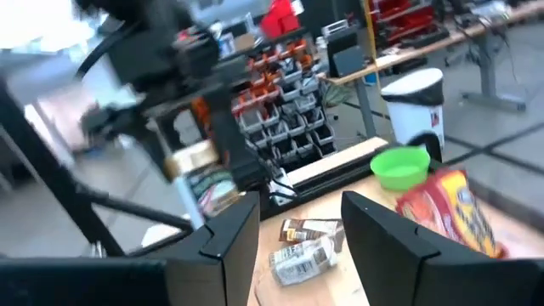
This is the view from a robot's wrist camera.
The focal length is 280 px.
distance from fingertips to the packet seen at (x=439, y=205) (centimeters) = 32.5
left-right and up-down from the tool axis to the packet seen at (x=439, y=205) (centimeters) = right by 20.6, down by 13.1
